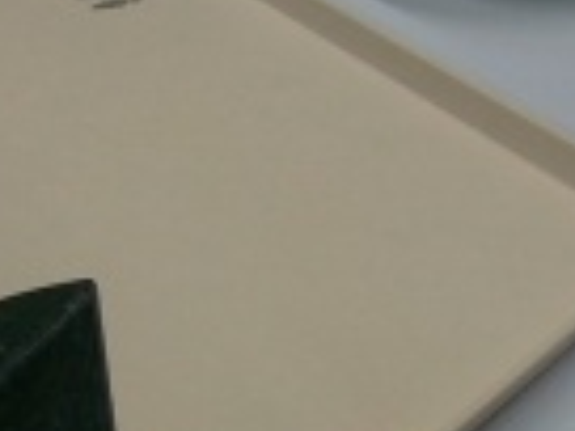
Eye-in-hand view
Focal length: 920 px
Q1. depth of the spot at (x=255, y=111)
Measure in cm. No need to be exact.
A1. 33 cm.

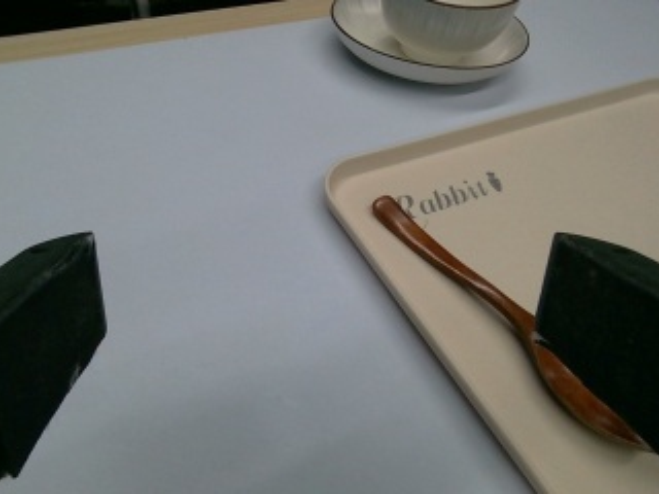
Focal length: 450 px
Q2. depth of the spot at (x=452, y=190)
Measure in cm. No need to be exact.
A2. 31 cm.

